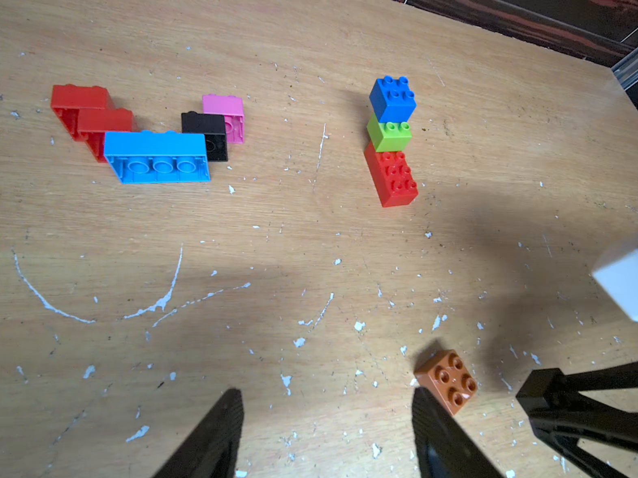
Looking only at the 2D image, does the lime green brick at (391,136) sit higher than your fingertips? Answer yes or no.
Yes.

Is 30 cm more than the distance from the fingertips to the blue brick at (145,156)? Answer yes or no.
yes

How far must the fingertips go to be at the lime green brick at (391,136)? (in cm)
Around 22.6 cm to the lime green brick at (391,136).

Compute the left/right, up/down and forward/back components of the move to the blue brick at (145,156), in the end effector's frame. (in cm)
In the end effector's own frame, reaching the blue brick at (145,156) takes a move of 12.2 cm to the left, 5.4 cm up and 13.5 cm forward.

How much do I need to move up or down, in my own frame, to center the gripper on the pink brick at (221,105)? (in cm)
Looks like 8.3 cm up.

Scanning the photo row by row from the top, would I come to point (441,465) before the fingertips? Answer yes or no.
No.

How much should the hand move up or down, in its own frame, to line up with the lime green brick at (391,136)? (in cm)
The up/down move of the end effector in its own frame that lines it up with the lime green brick at (391,136) is 5.9 cm up.

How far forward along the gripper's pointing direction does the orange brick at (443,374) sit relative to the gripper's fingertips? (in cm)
About 8.0 cm, forward only.

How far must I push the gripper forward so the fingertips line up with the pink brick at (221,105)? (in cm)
18.5 cm.

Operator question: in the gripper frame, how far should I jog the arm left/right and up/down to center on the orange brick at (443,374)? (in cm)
The sideways and vertical offset from the gripper's axis to the orange brick at (443,374) is 9.2 cm to the right and 8.5 cm down.

